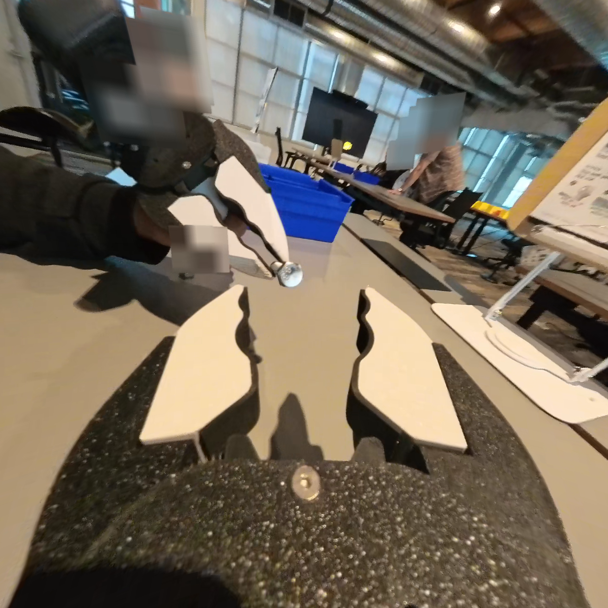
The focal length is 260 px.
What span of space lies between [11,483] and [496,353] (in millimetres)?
486

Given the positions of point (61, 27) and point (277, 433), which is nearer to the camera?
point (61, 27)

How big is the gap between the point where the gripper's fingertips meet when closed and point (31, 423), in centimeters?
18.3

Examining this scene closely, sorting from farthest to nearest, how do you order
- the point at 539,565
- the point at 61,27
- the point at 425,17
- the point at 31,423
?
the point at 425,17
the point at 31,423
the point at 61,27
the point at 539,565

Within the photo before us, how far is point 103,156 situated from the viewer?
340.4 centimetres

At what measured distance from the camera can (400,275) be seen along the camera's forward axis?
1.779 ft

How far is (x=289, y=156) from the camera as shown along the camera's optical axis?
14.089 ft

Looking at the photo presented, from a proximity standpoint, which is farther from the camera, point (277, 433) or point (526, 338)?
point (526, 338)

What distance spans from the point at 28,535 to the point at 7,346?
0.138 m

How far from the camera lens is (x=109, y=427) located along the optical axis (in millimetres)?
61

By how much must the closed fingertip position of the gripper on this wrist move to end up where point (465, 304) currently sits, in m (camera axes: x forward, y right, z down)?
(0.353, 0.315, 0.012)

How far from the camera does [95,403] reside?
172 millimetres

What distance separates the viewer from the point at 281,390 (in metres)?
0.221

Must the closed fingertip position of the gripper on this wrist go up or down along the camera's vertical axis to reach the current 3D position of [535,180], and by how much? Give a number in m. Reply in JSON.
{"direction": "up", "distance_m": 0.195}

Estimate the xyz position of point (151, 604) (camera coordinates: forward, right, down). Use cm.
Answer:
(3.6, -2.1, 4.2)

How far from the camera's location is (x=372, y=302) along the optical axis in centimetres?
10.9

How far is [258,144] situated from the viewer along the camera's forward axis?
5.953ft

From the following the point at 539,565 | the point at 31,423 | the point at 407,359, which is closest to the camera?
the point at 539,565

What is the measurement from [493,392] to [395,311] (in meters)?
0.282

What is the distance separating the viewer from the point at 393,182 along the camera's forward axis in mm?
3770

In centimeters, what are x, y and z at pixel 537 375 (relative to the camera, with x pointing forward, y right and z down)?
(34.5, 31.6, 9.6)

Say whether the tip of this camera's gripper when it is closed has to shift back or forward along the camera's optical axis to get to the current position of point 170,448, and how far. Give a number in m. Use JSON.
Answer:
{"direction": "back", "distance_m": 0.086}

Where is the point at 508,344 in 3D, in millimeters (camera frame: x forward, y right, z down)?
(384, 307, 60)

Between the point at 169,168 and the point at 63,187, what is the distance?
0.141 metres

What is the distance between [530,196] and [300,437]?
52.9 cm

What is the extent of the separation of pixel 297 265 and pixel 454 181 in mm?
3838

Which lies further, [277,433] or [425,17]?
[425,17]
